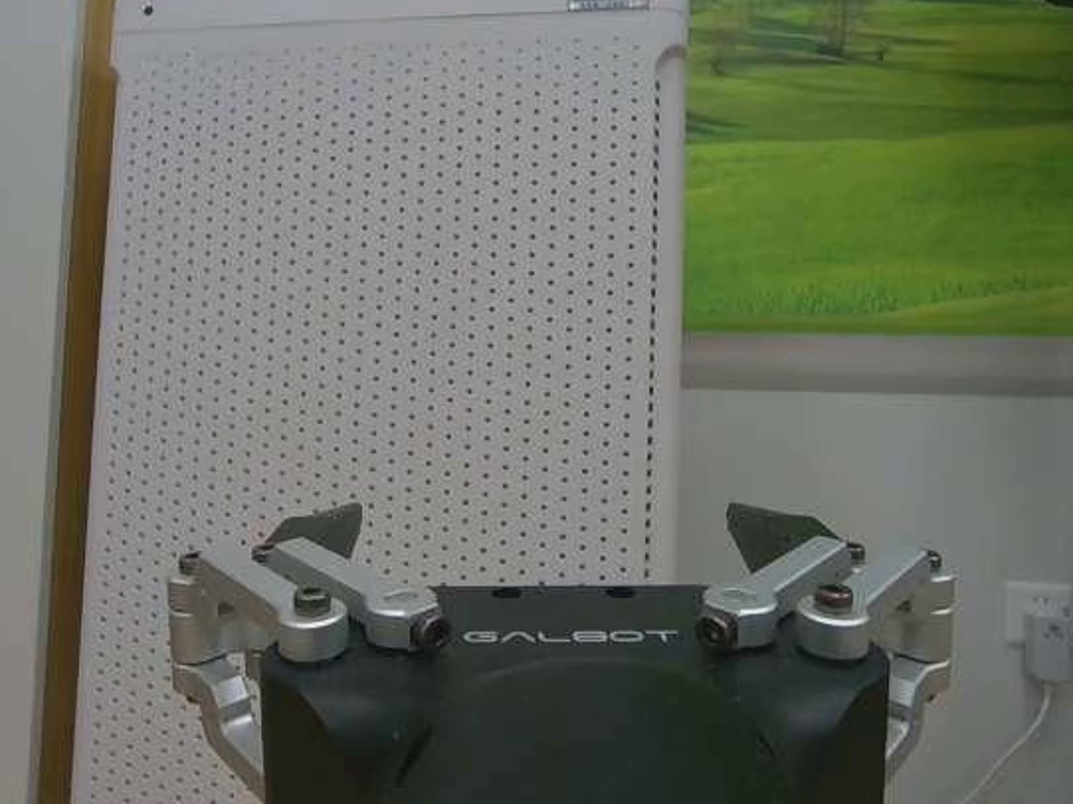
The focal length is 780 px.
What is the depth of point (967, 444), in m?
1.09
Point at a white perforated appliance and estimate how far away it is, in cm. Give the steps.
Pixel: (394, 228)
Endpoints: (100, 380), (678, 392)
Size in pixels = sqrt((678 - 100)**2 + (392 - 380)**2) = 578 px
Physical size ~ 53.8 cm
Distance from the camera = focal length * physical size / size in pixels = 780 * 53.8 / 578 = 72.6 cm
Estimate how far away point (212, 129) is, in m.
0.73
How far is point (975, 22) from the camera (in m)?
1.12
